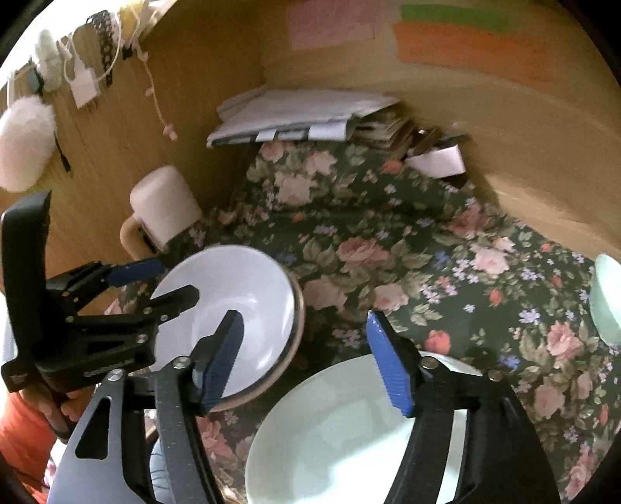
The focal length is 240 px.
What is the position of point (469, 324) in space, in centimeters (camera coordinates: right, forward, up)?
(15.5, 17.9, -6.3)

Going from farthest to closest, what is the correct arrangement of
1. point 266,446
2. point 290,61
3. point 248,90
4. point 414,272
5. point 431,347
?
point 248,90, point 290,61, point 414,272, point 431,347, point 266,446

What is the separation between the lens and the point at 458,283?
0.212 metres

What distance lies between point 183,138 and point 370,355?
36.2 cm

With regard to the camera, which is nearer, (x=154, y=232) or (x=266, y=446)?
(x=266, y=446)

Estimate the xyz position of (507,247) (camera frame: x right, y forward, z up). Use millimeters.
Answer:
(266, 230, 12)

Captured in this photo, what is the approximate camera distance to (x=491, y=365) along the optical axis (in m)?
0.146

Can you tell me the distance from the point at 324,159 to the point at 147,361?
253mm

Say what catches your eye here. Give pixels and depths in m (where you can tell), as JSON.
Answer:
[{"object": "pale green plate", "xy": [349, 427]}, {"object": "floral cloth", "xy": [408, 252], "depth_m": 0.254}]

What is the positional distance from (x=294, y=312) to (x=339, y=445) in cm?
11.0

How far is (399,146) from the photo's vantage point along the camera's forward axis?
24.5 cm

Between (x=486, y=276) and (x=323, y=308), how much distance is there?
18.4 centimetres

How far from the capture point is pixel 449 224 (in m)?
0.265

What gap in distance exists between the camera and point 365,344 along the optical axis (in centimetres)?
19.6

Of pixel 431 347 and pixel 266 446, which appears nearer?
pixel 266 446

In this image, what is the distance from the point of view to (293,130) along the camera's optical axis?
0.765ft

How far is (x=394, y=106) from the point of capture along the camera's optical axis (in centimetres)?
26.7

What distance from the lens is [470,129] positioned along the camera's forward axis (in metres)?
0.224
